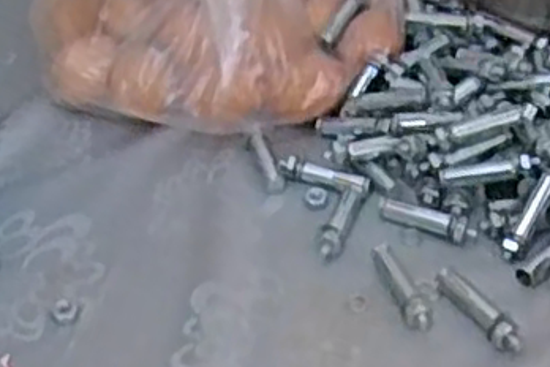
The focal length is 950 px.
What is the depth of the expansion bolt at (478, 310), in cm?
47.4
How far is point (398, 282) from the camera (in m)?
0.48
